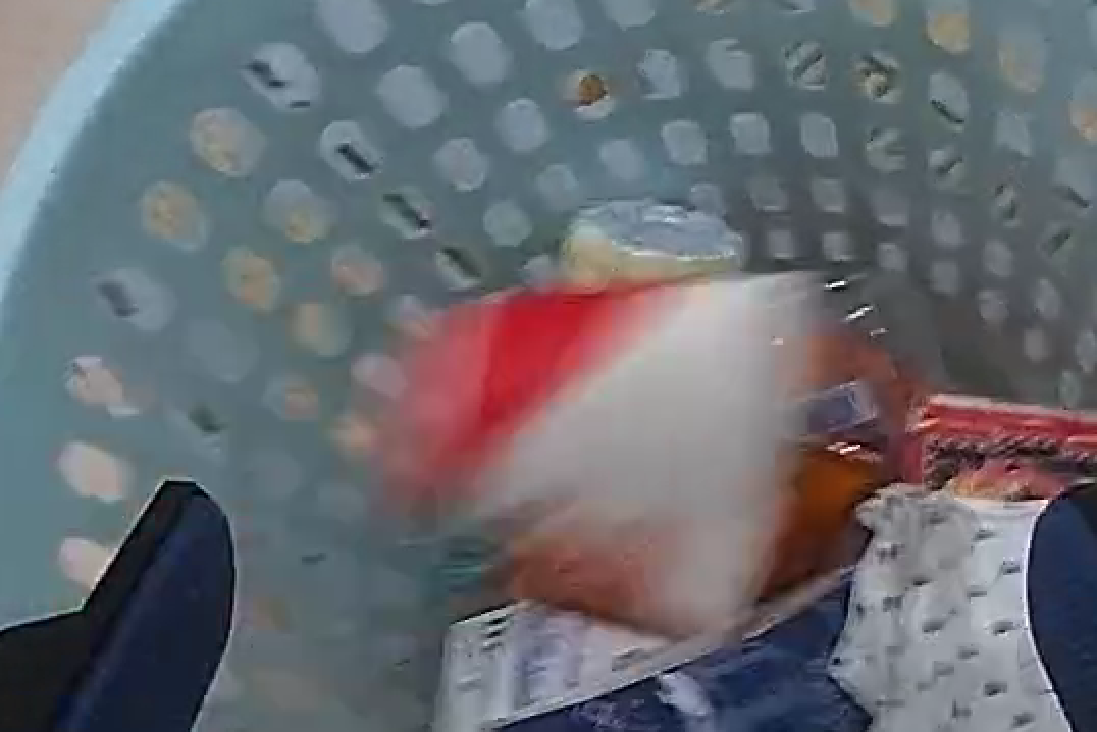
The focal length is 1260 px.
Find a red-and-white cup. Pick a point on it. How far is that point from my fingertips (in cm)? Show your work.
Where the fingertips would meet: pixel (653, 541), depth ≈ 12.9 cm
Red-and-white cup: pixel (594, 449), depth ≈ 24.6 cm
Ahead = object depth - fingertip depth = 24.6 - 12.9 = 11.7 cm
Right of the fingertips ≈ -1.1 cm
Down from the fingertips ≈ 1.4 cm
Total distance = √(ahead² + right² + down²) = √(11.7² + (-1.1)² + 1.4²) = 11.8 cm
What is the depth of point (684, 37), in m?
0.306
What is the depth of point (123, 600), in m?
0.088
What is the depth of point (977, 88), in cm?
27.9
